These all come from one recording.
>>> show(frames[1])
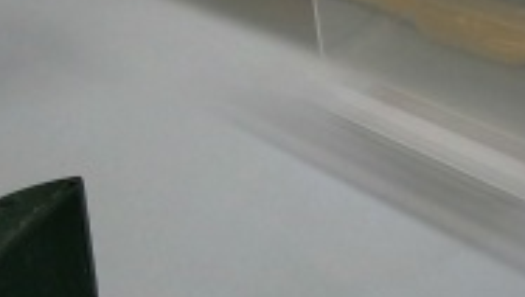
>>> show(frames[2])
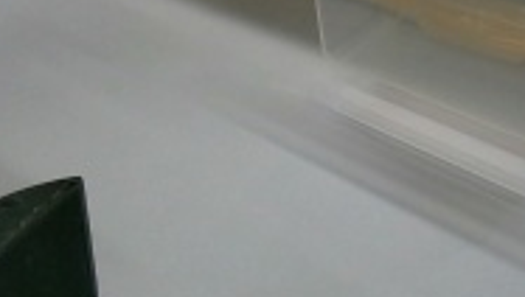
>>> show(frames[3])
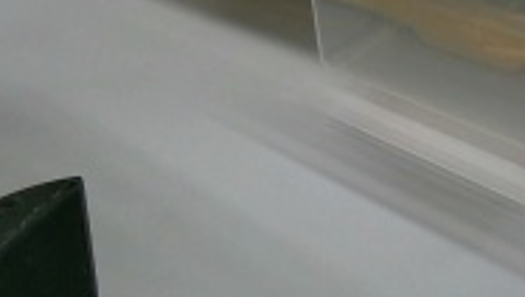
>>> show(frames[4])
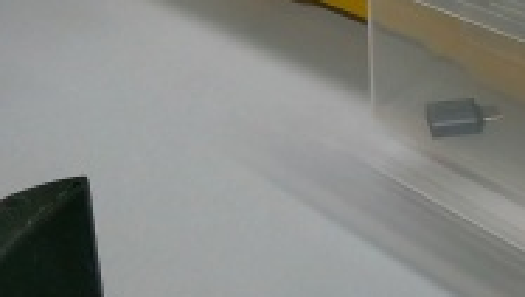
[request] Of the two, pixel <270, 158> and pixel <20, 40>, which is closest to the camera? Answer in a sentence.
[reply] That's pixel <270, 158>.
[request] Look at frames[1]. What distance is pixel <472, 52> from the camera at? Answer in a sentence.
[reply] It's roughly 196 millimetres from the lens.
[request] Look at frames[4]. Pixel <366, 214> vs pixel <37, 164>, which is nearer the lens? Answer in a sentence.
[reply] Pretty sure it's pixel <366, 214>.
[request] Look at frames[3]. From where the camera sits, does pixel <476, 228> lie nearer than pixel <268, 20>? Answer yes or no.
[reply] yes
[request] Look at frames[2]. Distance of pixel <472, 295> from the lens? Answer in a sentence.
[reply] It's 182 millimetres away.
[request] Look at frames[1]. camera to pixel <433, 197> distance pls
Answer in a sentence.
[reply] It's roughly 217 millimetres from the lens.
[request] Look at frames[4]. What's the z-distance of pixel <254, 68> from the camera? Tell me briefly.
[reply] Roughly 306 millimetres from the viewpoint.
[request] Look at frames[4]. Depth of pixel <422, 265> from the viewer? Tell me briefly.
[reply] Estimated at 207 millimetres.
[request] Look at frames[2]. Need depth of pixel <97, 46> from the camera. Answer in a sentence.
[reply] I'd estimate 347 millimetres.
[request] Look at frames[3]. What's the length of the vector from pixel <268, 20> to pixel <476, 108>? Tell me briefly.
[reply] Best guess: 167 millimetres.
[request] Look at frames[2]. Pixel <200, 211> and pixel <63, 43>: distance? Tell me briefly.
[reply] Straight line: 172 millimetres.
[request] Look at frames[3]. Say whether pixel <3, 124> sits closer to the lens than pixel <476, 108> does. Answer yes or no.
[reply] no
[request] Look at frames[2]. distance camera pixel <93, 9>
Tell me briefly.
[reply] Maybe 383 millimetres.
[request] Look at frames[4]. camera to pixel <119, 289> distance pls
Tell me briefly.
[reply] Somewhere near 219 millimetres.
